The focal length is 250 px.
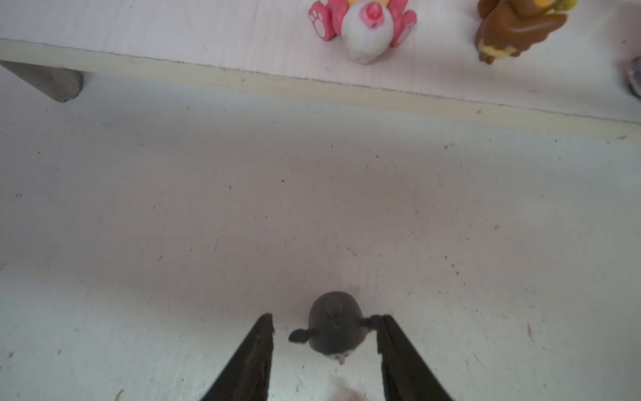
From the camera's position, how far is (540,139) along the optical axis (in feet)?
0.627

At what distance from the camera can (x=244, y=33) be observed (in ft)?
0.402

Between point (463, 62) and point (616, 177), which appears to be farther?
point (616, 177)

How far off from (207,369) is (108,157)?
0.147 m

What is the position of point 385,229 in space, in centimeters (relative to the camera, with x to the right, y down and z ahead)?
(4.4, 1.8, 17.1)

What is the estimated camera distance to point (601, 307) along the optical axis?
0.165m

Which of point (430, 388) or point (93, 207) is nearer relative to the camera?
point (430, 388)

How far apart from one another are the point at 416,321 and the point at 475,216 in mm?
80

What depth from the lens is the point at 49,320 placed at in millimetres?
151

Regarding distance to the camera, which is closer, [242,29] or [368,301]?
[242,29]

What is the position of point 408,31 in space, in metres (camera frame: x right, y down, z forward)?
(0.045, -0.080, 0.122)

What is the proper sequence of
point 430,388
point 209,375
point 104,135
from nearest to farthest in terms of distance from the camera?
point 430,388
point 209,375
point 104,135

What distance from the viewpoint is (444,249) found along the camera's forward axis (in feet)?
0.555

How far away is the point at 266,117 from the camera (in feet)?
0.609

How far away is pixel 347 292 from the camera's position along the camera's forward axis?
0.528ft

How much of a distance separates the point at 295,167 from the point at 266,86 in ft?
0.206

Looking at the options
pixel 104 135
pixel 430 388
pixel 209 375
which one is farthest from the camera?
pixel 104 135

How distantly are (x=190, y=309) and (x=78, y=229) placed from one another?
8.8 cm

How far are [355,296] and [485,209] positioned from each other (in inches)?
4.29

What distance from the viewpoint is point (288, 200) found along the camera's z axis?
0.172 m

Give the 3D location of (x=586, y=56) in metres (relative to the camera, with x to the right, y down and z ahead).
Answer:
(0.144, -0.073, 0.129)

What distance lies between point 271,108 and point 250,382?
0.163 m

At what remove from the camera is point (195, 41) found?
0.395ft
